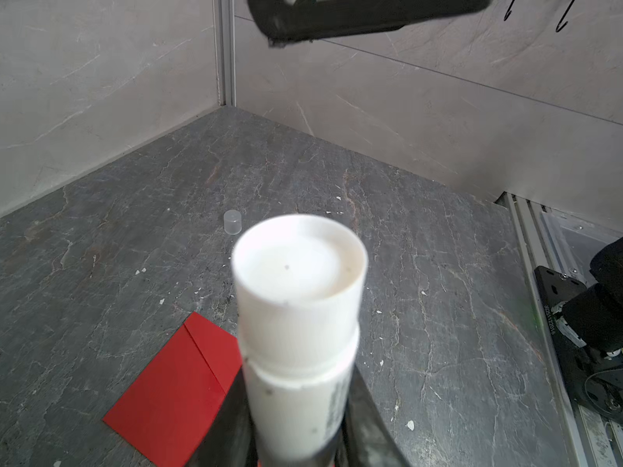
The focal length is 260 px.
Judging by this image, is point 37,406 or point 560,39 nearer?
point 37,406

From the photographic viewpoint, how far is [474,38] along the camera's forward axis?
18.48 inches

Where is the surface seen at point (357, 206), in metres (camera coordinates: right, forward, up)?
(0.083, 0.481, 0.048)

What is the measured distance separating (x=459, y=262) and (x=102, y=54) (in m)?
0.66

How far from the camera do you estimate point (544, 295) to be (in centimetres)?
40.9

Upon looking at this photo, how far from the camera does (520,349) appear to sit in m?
0.35

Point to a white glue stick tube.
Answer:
(299, 283)

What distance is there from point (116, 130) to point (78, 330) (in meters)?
0.36

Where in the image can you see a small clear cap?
[232,222]

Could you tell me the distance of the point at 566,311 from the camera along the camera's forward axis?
0.37 meters

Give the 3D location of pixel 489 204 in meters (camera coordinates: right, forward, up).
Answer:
(0.368, 0.560, 0.057)

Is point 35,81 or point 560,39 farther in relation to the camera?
point 560,39

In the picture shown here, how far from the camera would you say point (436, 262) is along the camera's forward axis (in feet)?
1.39

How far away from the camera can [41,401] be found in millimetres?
222

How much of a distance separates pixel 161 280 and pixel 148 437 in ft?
0.49

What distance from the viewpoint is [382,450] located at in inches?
2.48

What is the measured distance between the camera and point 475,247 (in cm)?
46.2

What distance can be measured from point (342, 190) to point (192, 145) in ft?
1.04

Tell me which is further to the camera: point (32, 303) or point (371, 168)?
point (371, 168)
